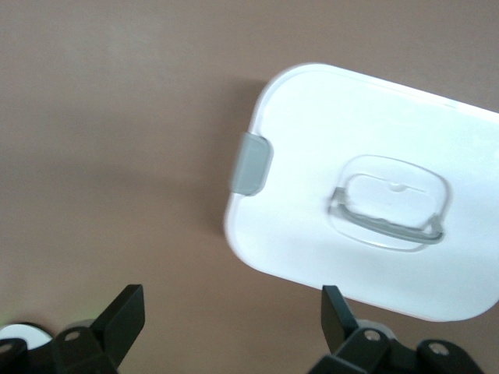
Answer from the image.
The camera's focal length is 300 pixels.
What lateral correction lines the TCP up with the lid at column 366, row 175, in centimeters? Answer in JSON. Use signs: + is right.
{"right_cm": 13.7}
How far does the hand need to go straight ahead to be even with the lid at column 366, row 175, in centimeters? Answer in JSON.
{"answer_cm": 17.5}
